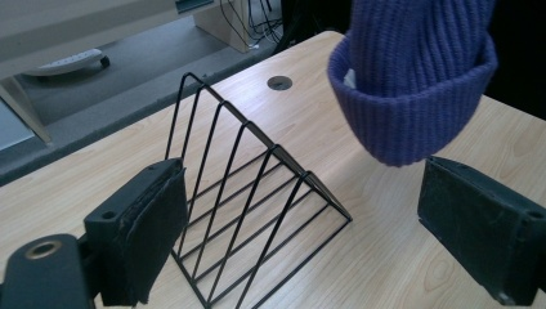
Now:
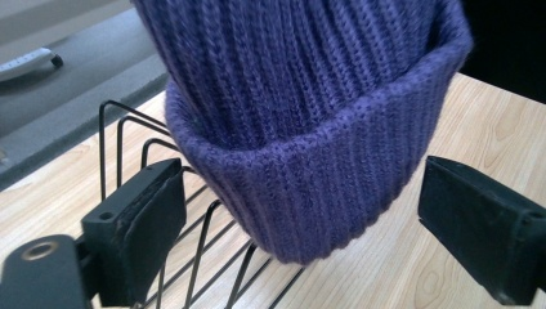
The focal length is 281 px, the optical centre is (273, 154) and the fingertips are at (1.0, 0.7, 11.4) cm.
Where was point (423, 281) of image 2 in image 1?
[433, 267]
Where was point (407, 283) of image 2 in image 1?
[418, 267]
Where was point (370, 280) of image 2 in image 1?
[384, 260]
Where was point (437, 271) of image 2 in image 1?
[447, 260]
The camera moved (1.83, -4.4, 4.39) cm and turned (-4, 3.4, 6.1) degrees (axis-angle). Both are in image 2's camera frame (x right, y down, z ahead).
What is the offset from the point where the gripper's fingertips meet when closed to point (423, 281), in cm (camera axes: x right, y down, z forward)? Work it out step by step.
In image 1: (433, 267)
Lens distortion: small
Without the rotation = (433, 267) rotated by (4, -3.4, -6.1) degrees = (418, 226)
Shift in y = 226 - 281 = -55 px
Pixels from centre = 226 - 154 = 72 px
Depth = (focal length * move down - pixels from centre * move ahead) / shift = (281 * (-4.4) - 72 * 4.39) / (-55) = (-1236.4 - 316.08) / (-55) = -1552.48 / (-55) = 28.2 cm
Right of the camera: about 15.2 cm
Down from the camera: about 12.9 cm
From the fingertips = (right, down, depth) - fingertips = (15.2, 12.9, 28.2) - (1.0, 0.7, 11.4) = (14.2, 12.2, 16.8) cm
Between the fingers? no
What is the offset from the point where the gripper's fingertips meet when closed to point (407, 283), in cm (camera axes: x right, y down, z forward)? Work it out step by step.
In image 1: (418, 267)
Lens distortion: small
Without the rotation = (418, 267) rotated by (4, -3.4, -6.1) degrees = (404, 228)
Shift in y = 228 - 283 = -55 px
Pixels from centre = 228 - 154 = 74 px
Depth = (focal length * move down - pixels from centre * move ahead) / shift = (281 * (-4.4) - 74 * 4.39) / (-55) = (-1236.4 - 324.86) / (-55) = -1561.26 / (-55) = 28.4 cm
Right of the camera: about 13.7 cm
Down from the camera: about 13.2 cm
From the fingertips = (right, down, depth) - fingertips = (13.7, 13.2, 28.4) - (1.0, 0.7, 11.4) = (12.7, 12.5, 17.0) cm
Between the fingers? no
